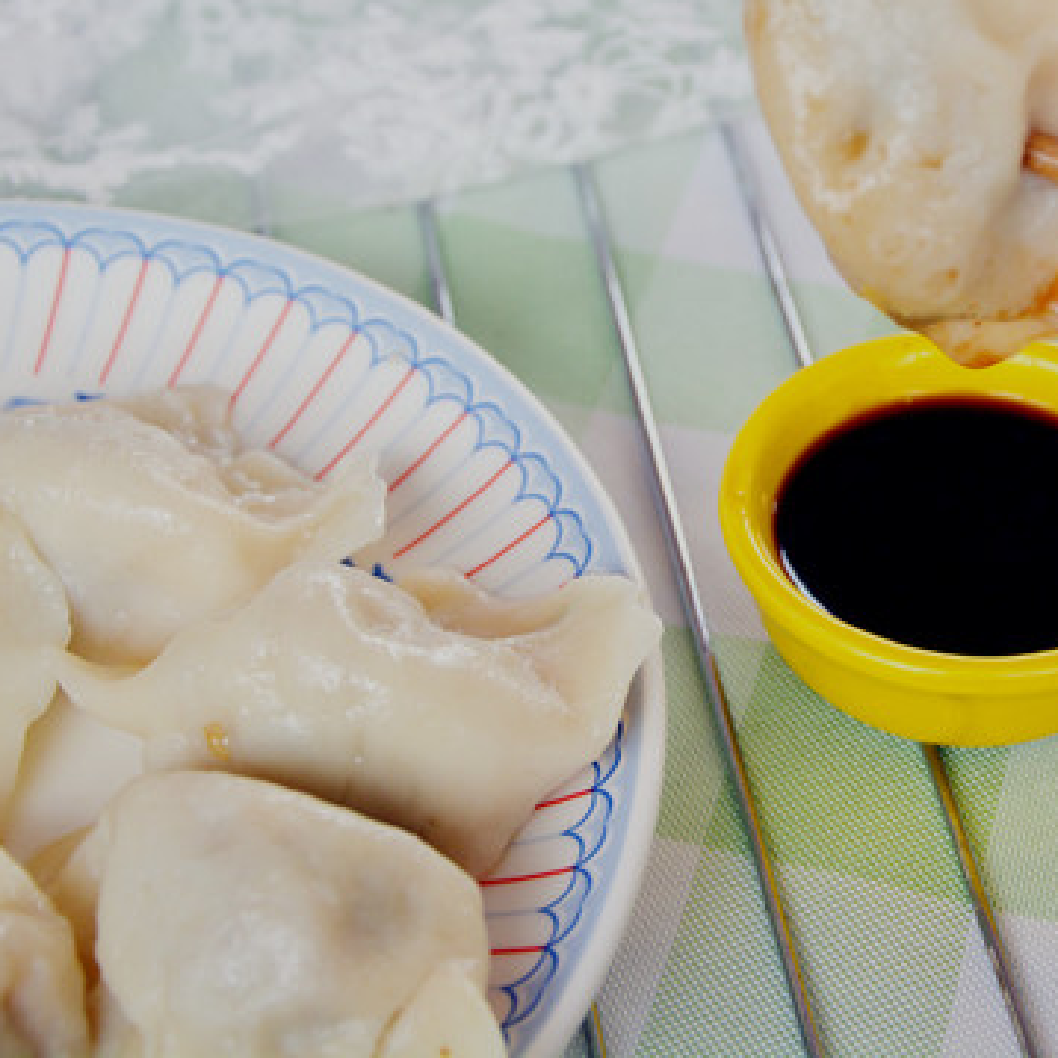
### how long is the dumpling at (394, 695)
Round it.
7 cm.

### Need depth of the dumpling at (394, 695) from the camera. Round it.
35 cm.

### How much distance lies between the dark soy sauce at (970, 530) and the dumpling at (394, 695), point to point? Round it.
9 cm.

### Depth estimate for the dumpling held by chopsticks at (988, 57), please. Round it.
34 cm.

